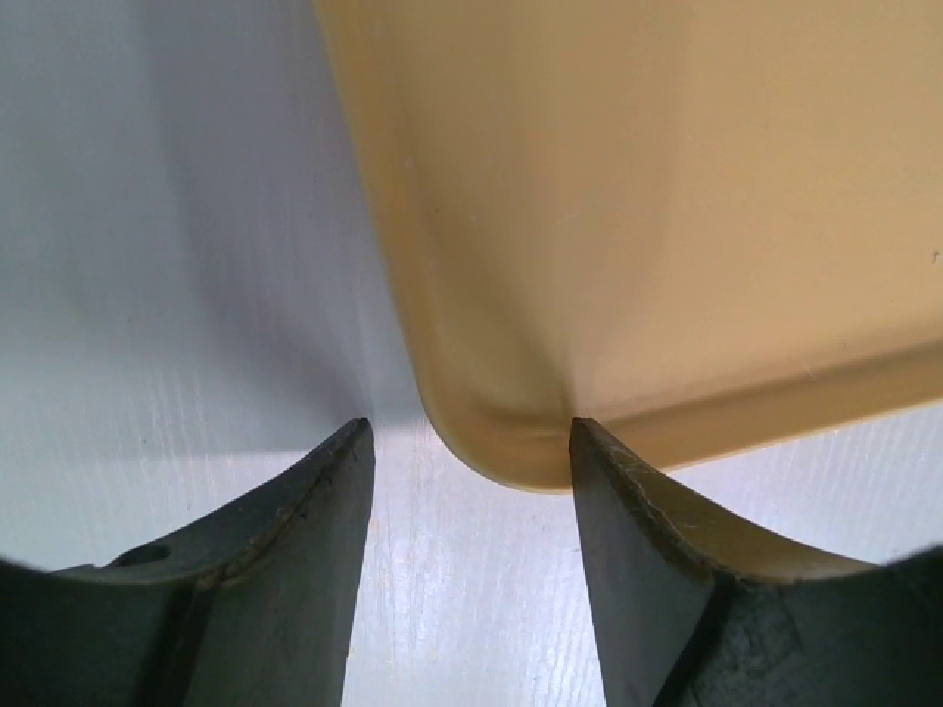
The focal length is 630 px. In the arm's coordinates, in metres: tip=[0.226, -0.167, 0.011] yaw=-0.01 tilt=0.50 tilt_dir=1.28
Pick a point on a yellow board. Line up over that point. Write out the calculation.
Yellow board: pixel (737, 205)
Going straight down, the gripper lands at: (469, 426)
Offset right in the image ≈ 0.060 m
Offset up in the image ≈ 0.051 m
Image right, in the arm's axes = (cos(yaw), sin(yaw)) = (cos(-0.01), sin(-0.01)) = (1.000, -0.010)
Image up, in the arm's axes = (-sin(yaw), cos(yaw)) = (0.010, 1.000)
Move = offset right × image right + offset up × image up = 0.060 × (1.000, -0.010) + 0.051 × (0.010, 1.000) = (0.061, 0.050) m
New position = tip + move = (0.226, -0.167) + (0.061, 0.050) = (0.287, -0.117) m
Length of the move = √(0.061² + 0.050²) = 0.079 m
Lined up before the move (within 0.02 m)? 0.079 ≥ 0.02, so no
